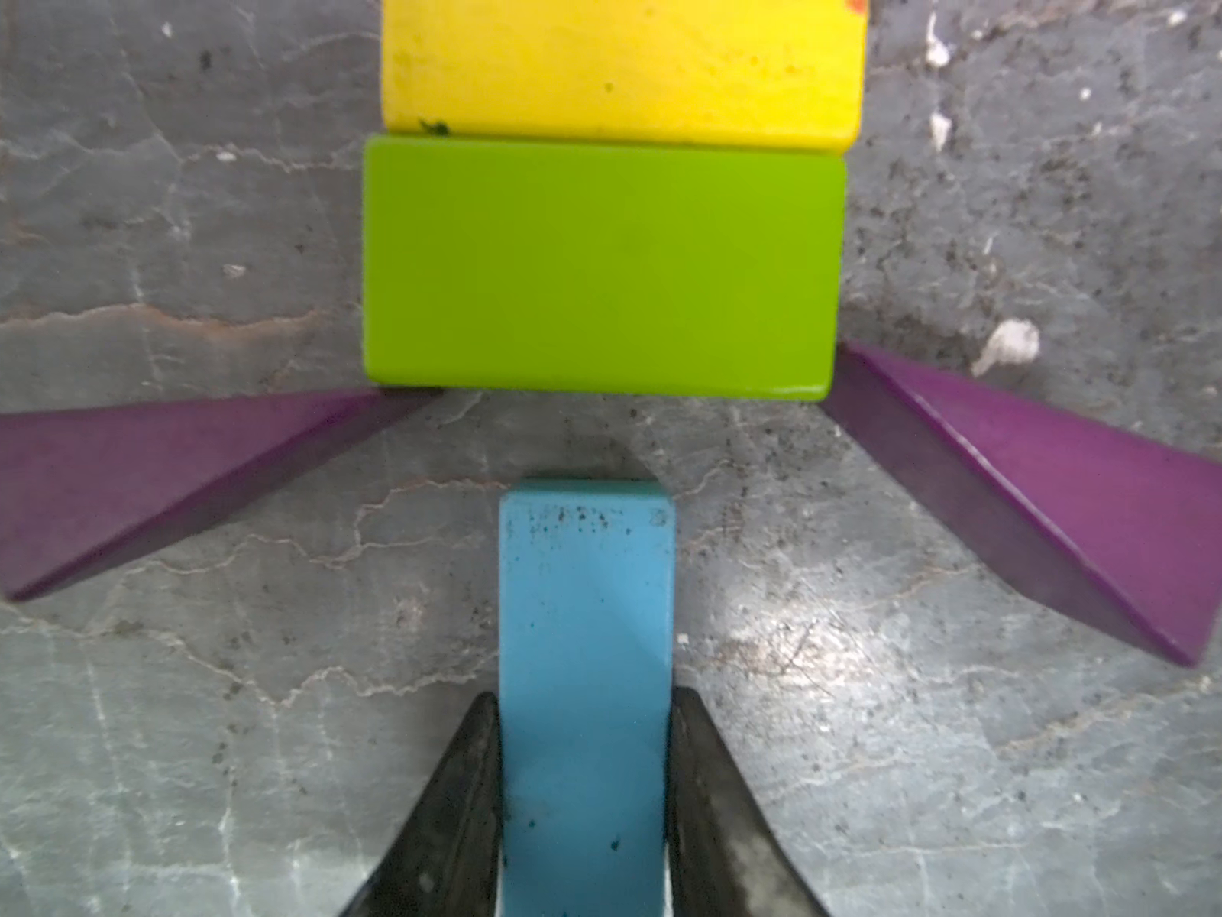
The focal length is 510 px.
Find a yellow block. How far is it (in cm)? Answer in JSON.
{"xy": [661, 71], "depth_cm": 6.2}
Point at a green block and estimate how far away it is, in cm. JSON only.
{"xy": [564, 265], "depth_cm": 6.4}
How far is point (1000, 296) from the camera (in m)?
0.09
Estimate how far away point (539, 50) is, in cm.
6.2
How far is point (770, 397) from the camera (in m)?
0.07
